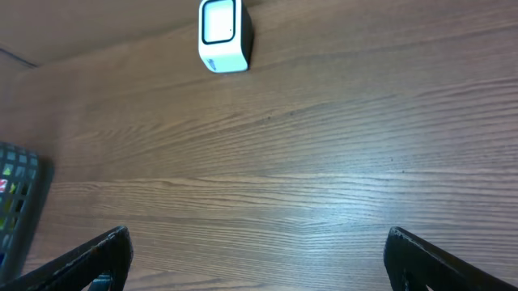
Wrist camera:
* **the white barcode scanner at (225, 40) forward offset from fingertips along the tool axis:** 17 in
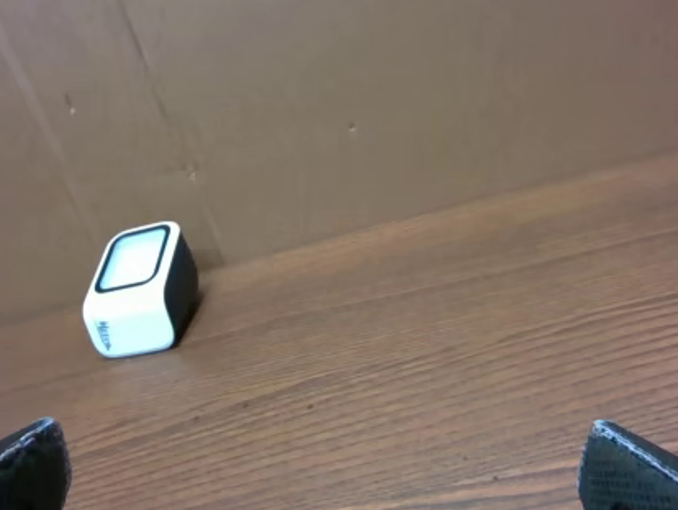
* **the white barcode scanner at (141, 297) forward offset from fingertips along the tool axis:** 14 in
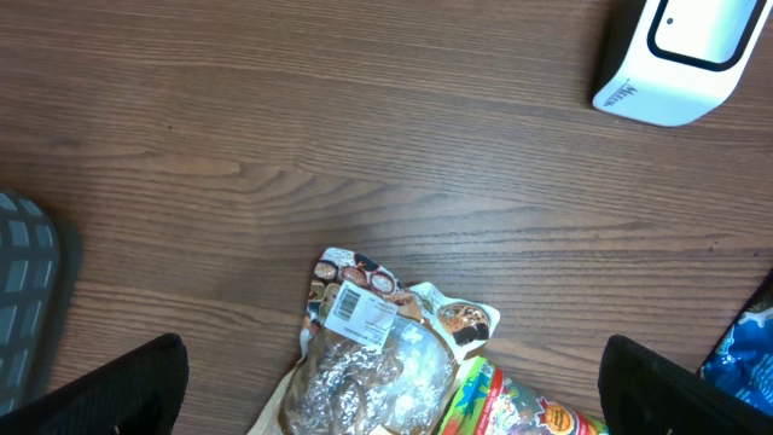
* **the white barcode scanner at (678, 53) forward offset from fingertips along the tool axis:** 10 in
